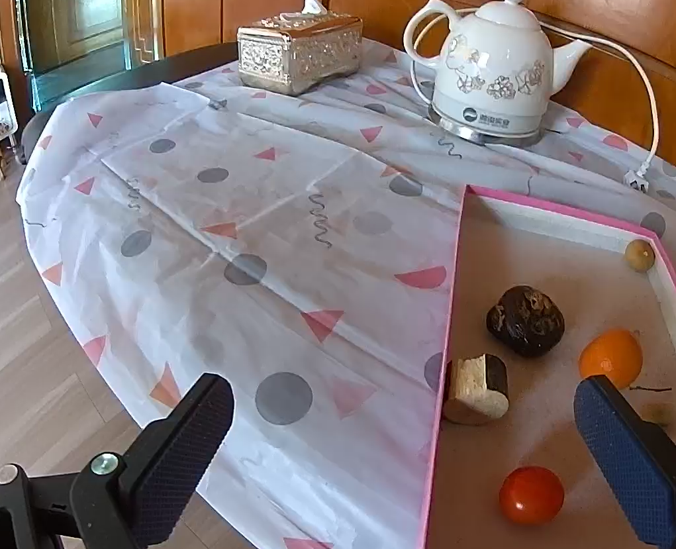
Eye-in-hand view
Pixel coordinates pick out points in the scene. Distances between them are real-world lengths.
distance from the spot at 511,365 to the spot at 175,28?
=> 133.6 cm
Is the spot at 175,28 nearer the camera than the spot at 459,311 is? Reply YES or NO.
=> NO
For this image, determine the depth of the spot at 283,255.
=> 28.9 cm
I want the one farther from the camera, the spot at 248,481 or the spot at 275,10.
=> the spot at 275,10
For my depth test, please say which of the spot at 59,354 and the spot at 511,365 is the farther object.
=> the spot at 59,354
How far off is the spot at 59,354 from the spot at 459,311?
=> 32.4 cm
